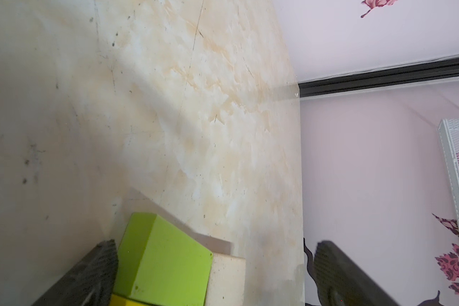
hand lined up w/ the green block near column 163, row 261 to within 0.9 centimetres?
Nope.
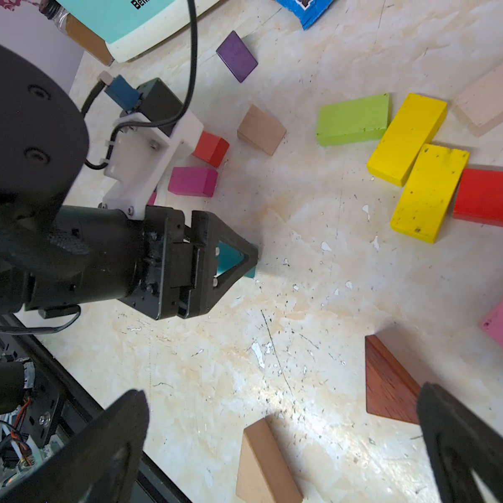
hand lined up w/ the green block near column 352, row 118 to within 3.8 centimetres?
Nope.
